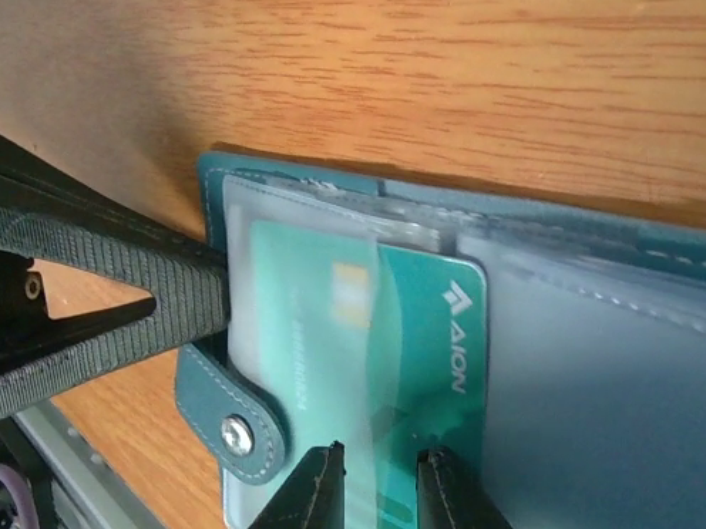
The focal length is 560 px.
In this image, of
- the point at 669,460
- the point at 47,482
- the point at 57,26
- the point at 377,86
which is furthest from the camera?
the point at 47,482

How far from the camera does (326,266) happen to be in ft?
0.331

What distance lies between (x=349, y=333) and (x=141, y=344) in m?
0.053

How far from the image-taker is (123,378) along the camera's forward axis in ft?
0.675

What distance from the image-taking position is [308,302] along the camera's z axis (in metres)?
0.106

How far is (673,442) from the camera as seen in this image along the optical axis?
6.5 centimetres

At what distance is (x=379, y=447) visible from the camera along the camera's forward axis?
3.91 inches

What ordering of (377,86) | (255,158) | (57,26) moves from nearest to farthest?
(377,86) → (255,158) → (57,26)

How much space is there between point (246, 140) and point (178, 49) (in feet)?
0.108

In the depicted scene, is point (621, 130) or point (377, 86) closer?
point (621, 130)

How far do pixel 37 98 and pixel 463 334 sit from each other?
0.639 feet

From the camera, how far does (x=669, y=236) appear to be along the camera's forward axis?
0.067 meters

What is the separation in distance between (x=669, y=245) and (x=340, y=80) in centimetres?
6.2

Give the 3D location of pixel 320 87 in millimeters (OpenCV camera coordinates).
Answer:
(-6, -33, 105)

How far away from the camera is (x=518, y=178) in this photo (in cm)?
8.0

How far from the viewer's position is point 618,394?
69 millimetres

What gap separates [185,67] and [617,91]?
0.336ft

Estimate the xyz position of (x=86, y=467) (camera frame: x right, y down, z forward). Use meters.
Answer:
(-0.136, 0.104, 0.288)

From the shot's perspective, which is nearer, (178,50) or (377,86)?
(377,86)

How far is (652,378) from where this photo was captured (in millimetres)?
66

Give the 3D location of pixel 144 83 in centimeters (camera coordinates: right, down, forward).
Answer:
(-5.5, -4.8, 15.1)

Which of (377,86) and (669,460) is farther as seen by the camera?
(377,86)

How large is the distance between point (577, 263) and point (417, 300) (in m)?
0.026
